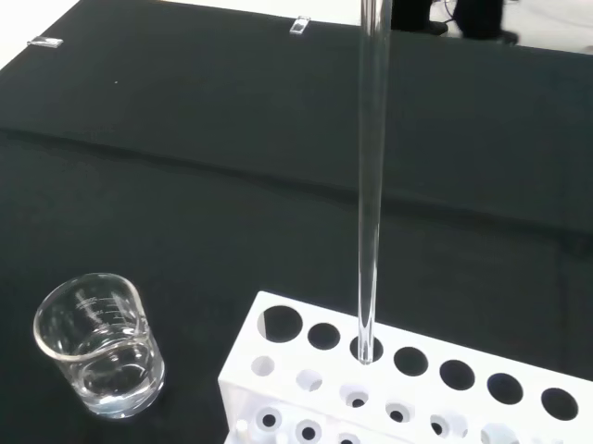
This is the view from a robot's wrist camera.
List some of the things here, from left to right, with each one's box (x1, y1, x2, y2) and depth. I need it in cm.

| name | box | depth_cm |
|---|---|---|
| clear plastic clip | [27, 36, 63, 49] | 82.0 |
| clear glass beaker | [33, 273, 165, 418] | 43.2 |
| white test tube rack | [219, 292, 593, 444] | 36.2 |
| clear plastic clip | [290, 16, 310, 35] | 83.9 |

